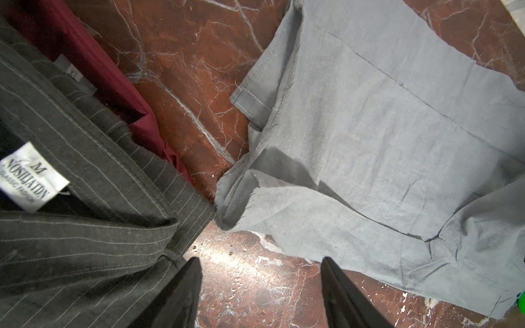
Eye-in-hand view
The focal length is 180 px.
> How far left/right must the TCP travel to sit in line with the maroon garment near (93, 71) in m?
0.124 metres left
> how much the gripper must go left-right, up-down and front-back for touching the dark pinstriped shirt near (71, 227) in m?
0.113 metres left; 0.006 metres up; 0.023 metres forward
> State the up/down offset of the maroon garment near (93, 71) from the gripper's pointing line in the tool frame. Use m.
0.083 metres up
